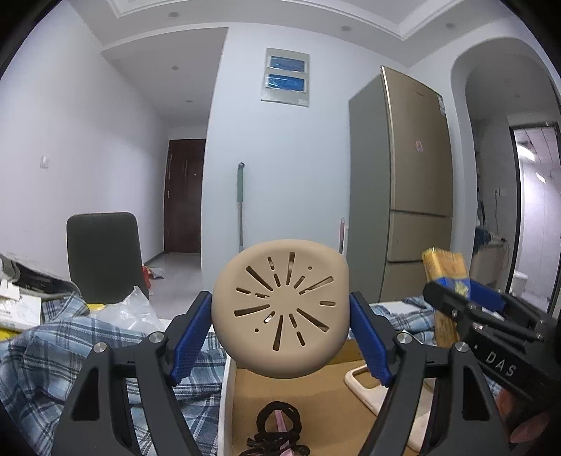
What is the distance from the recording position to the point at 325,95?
1259 mm

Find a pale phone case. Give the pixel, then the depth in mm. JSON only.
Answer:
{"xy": [368, 386], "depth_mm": 193}

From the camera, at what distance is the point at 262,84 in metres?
1.178

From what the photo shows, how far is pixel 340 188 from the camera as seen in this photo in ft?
4.471

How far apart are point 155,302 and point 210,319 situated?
2.169 meters

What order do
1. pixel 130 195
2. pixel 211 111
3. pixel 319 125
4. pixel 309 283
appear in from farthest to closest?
1. pixel 130 195
2. pixel 319 125
3. pixel 211 111
4. pixel 309 283

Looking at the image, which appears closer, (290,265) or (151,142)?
(290,265)

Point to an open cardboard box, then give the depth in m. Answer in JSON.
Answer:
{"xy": [309, 393], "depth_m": 0.190}

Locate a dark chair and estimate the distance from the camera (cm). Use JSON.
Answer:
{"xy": [105, 260], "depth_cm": 65.5}

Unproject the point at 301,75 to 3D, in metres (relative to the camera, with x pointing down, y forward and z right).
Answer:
(-1.141, 1.205, 0.149)

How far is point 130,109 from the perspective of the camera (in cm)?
184.3

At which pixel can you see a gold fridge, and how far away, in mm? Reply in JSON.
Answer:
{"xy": [403, 175], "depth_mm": 895}

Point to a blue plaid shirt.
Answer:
(70, 351)

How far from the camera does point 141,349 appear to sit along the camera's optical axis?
0.207 feet

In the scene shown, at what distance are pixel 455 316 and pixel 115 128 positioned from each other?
2784 millimetres

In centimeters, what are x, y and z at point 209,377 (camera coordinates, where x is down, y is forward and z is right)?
(15.6, 19.3, -7.9)

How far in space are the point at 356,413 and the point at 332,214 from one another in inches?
50.78

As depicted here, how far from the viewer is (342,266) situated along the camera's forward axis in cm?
11.7

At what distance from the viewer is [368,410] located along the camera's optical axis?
156 millimetres

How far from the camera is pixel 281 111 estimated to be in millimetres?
1233

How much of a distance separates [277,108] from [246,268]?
4.593ft

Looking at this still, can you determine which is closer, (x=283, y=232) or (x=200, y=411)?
(x=200, y=411)
